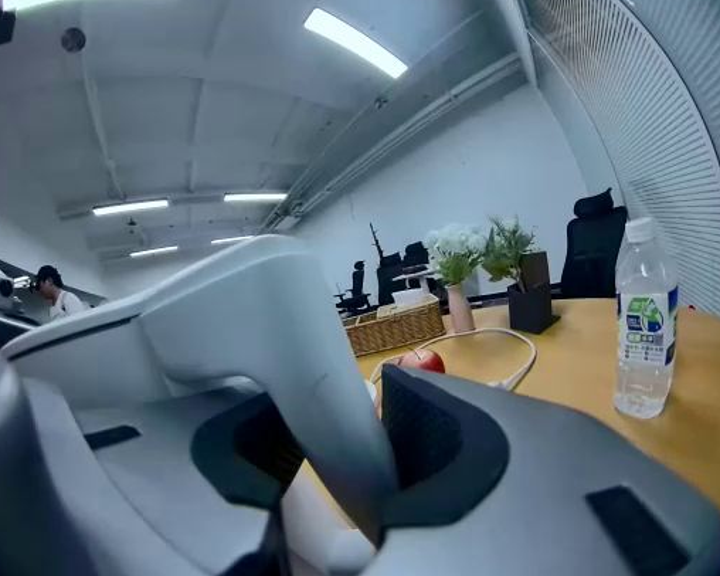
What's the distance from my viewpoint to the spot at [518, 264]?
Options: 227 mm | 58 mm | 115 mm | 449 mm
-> 449 mm
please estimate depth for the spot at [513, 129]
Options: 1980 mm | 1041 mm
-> 1980 mm
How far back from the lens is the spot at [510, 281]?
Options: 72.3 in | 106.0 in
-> 106.0 in
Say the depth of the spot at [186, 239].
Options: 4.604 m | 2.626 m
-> 4.604 m
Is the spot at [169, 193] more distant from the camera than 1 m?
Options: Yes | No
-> Yes
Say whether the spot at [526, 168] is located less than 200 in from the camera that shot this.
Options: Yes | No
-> Yes
